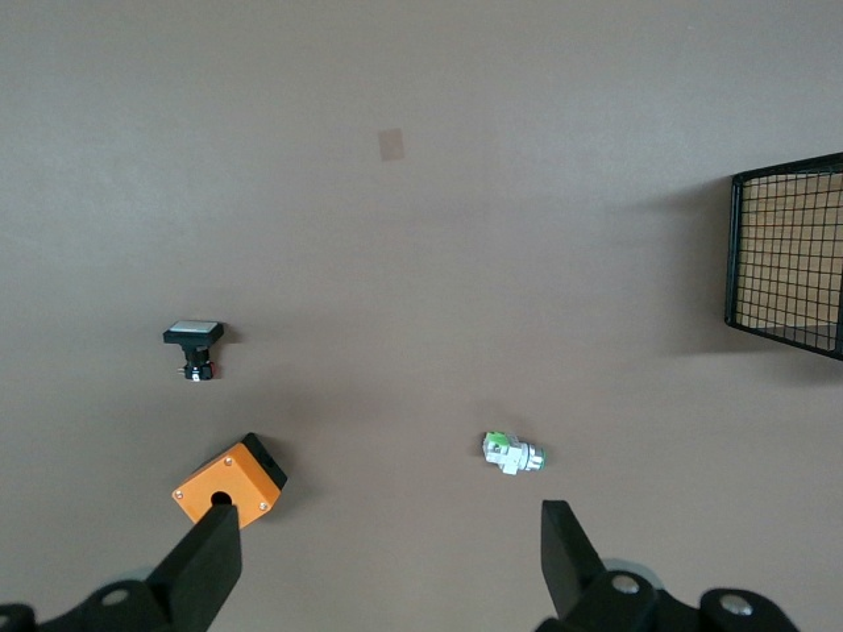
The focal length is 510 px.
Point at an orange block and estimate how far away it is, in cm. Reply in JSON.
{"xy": [244, 477], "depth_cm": 50.6}
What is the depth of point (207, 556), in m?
0.128
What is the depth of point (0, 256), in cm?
53.4
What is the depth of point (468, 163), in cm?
51.2
